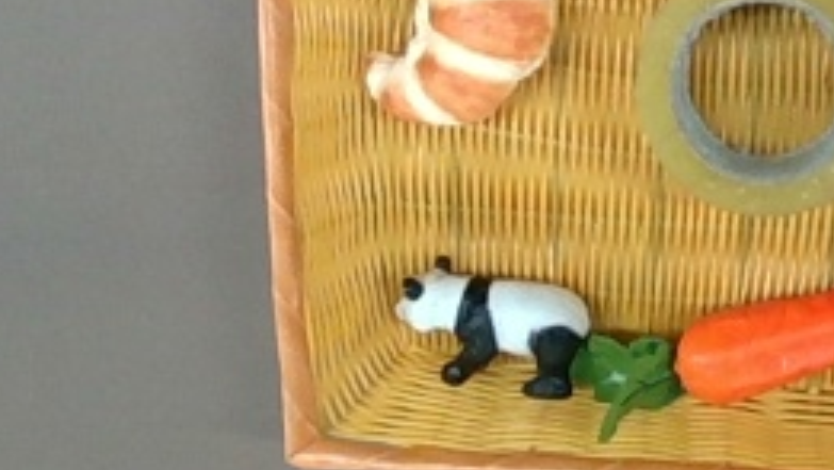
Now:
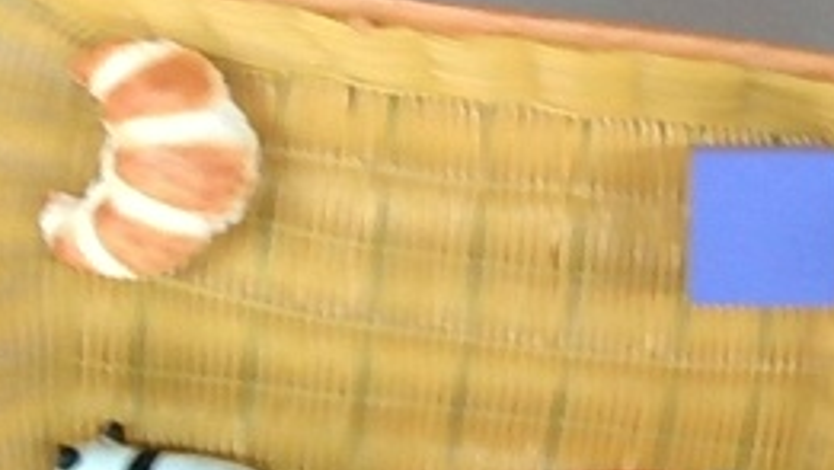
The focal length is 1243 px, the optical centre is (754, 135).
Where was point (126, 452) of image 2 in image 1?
[458, 280]
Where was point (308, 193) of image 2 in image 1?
[595, 37]
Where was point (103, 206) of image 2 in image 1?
[425, 60]
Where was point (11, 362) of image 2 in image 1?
[351, 207]
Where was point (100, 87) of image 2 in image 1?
out of view
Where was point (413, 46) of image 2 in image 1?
out of view
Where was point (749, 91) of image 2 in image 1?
out of view
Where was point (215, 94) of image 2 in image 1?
out of view
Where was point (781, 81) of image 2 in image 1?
out of view
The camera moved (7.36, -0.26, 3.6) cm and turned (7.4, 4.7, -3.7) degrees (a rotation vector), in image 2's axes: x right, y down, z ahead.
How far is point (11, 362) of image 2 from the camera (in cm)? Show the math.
In image 1: (351, 207)
Lens distortion: too large to triangulate
Estimated depth ≈ 51.4 cm
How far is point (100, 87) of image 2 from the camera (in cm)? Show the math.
In image 1: out of view, so can't triangulate
Estimated depth ≈ 49.8 cm
